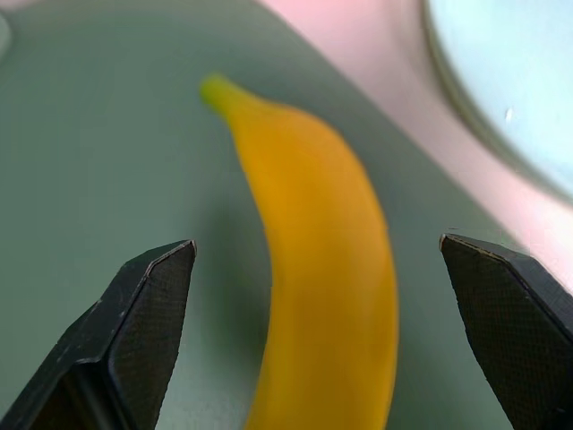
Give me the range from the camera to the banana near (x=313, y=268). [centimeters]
Roughly 9.1 cm
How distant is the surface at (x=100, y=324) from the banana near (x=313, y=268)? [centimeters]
Roughly 5.0 cm
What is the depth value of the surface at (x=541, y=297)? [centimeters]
Roughly 6.3 cm
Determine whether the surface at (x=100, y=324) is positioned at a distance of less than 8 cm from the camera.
Yes
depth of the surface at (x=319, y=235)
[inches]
Roughly 3.7 in
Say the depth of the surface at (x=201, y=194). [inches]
Roughly 4.8 in
